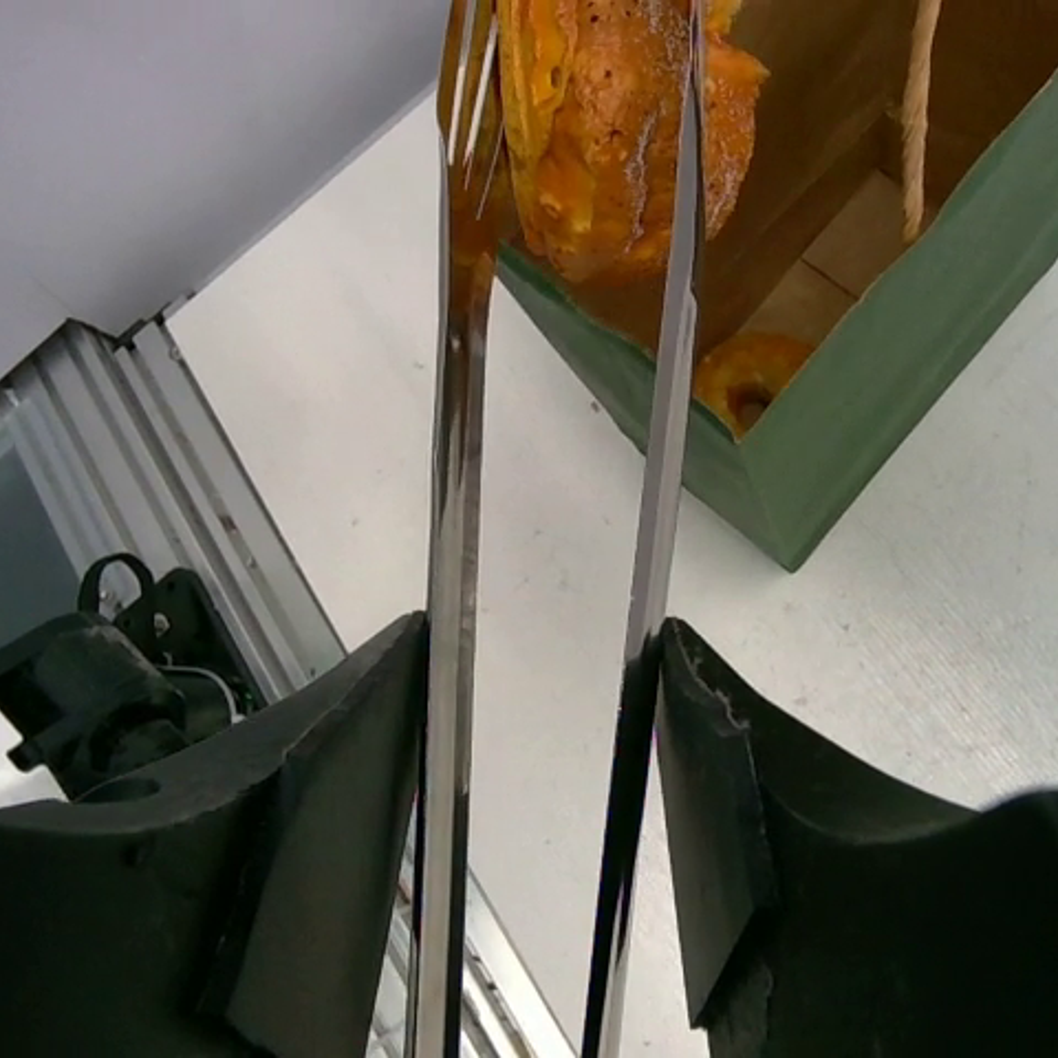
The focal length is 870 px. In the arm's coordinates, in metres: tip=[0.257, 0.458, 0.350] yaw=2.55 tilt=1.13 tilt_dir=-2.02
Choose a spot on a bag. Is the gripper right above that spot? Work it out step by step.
Bag: pixel (997, 210)
Where the gripper would land: (739, 705)
Gap right in the image ≈ 0.104 m
Gap up in the image ≈ 0.142 m
Image right, in the arm's axes = (cos(yaw), sin(yaw)) = (cos(2.55), sin(2.55)) = (-0.830, 0.558)
Image up, in the arm's axes = (-sin(yaw), cos(yaw)) = (-0.558, -0.830)
Move = gap right × image right + gap up × image up = 0.104 × (-0.830, 0.558) + 0.142 × (-0.558, -0.830) = (-0.166, -0.060) m
New position = tip + move = (0.257, 0.458) + (-0.166, -0.060) = (0.091, 0.398) m
Length of the move = √((-0.166)² + (-0.060)²) = 0.177 m
Lined up (within 0.02 m)? 0.177 ≥ 0.02, so no
